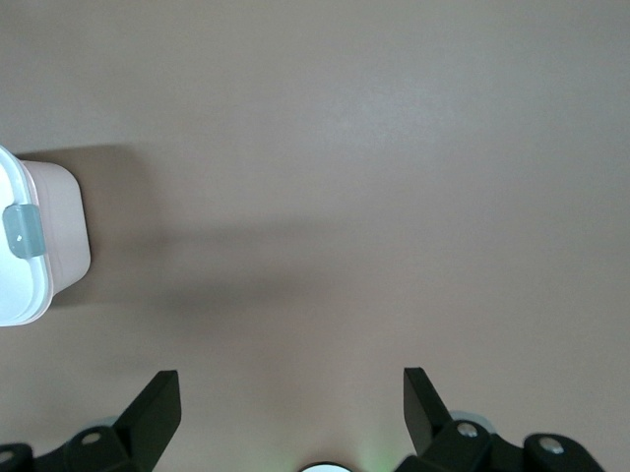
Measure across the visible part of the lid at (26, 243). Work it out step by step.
Physical span ≈ 19.7 cm
Endpoints: (26, 171), (26, 323)
Apparent span = 323 - 171 = 152 px
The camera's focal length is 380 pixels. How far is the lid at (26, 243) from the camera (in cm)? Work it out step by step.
Depth = focal length * physical span / apparent span = 380 * 19.7 / 152 = 49.2 cm
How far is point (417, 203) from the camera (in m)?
0.59
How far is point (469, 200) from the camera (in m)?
0.59
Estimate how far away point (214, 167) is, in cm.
59.5
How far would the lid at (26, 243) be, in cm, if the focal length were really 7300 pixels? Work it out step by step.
Depth = focal length * physical span / apparent span = 7300 * 19.7 / 152 = 946.1 cm
